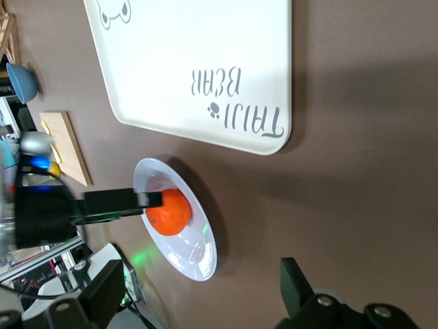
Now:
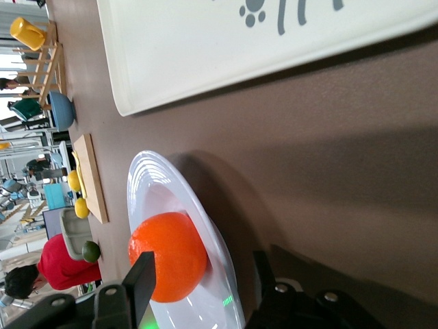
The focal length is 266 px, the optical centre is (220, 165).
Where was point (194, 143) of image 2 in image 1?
[180, 153]
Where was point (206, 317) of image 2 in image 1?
[190, 241]
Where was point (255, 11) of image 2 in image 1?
[214, 113]
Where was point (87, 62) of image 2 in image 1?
[65, 56]
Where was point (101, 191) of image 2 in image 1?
[83, 160]
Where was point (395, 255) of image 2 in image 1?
[263, 210]
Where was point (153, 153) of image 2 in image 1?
[160, 162]
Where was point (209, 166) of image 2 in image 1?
[190, 167]
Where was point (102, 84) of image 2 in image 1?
[87, 83]
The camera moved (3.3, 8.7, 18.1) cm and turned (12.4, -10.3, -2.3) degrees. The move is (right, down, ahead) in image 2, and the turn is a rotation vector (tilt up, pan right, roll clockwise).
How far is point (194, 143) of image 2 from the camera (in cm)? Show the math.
In image 1: (180, 153)
Lens distortion: small
With the camera's turn undone = (180, 153) rotated by (-12.4, 10.3, 2.3) degrees = (227, 210)
Shift in y = 210 - 143 = 67 px
Pixels from centre = 210 - 165 = 45 px
Depth = (focal length * move down - pixels from centre * move ahead) / shift = (266 * 8.7 - 45 * 18.1) / 67 = (2314.2 - 814.5) / 67 = 1499.7 / 67 = 22.4 cm
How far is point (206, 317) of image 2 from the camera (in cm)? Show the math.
In image 1: (190, 241)
Lens distortion: small
With the camera's turn undone = (190, 241) rotated by (-12.4, 10.3, 2.3) degrees = (233, 308)
Shift in x = 233 - 206 = 27 px
Pixels from centre = 233 - 220 = 13 px
Depth = (focal length * move right - pixels from centre * move ahead) / shift = (266 * 3.3 - 13 * 18.1) / 27 = (877.8 - 235.3) / 27 = 642.5 / 27 = 23.8 cm
